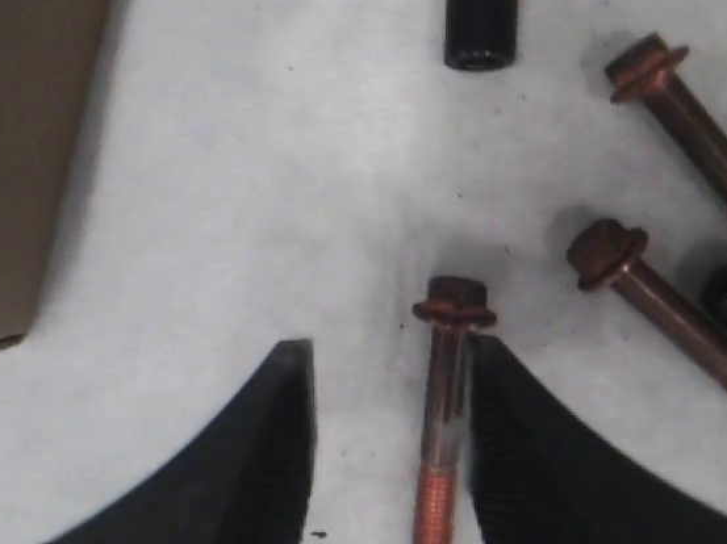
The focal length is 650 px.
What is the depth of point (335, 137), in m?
0.178
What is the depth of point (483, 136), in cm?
17.4
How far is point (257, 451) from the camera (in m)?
0.079
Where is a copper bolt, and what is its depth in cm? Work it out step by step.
Pixel: (447, 418)
Opposite edges: (454, 276), (454, 502)
Apparent size = 502 - 276 = 226 px
Actual size ≈ 5.6 cm
Depth = focal length * actual size / apparent size = 650 * 5.6 / 226 = 16.1 cm
